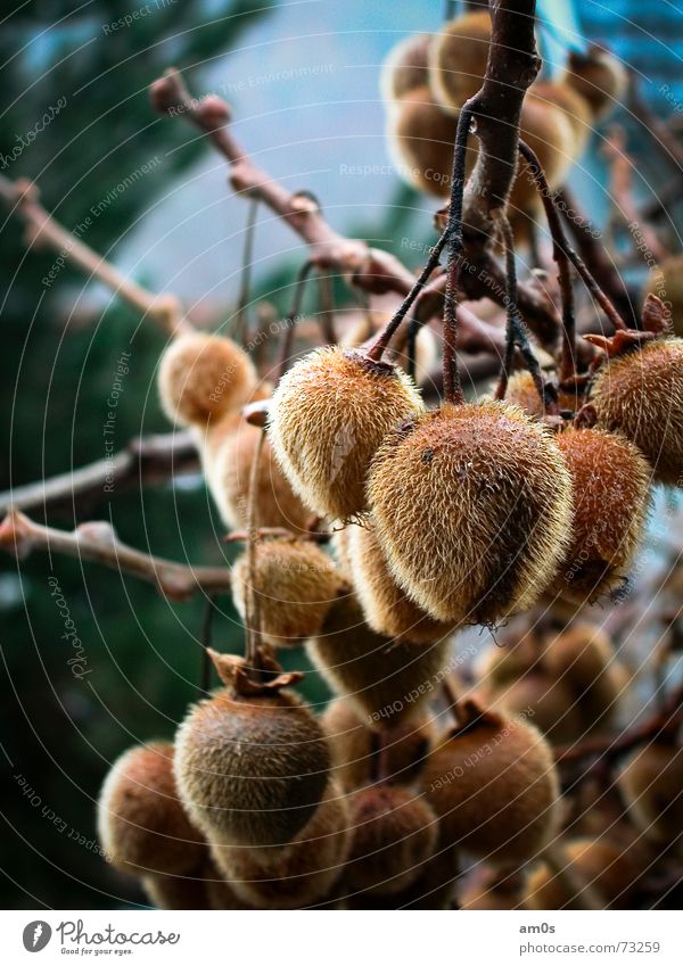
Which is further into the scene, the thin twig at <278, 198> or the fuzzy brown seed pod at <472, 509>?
thin twig
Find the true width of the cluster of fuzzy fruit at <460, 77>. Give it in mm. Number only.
76
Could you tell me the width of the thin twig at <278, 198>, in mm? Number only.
8
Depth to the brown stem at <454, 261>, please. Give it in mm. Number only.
306
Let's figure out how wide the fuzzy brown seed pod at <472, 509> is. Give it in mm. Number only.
44
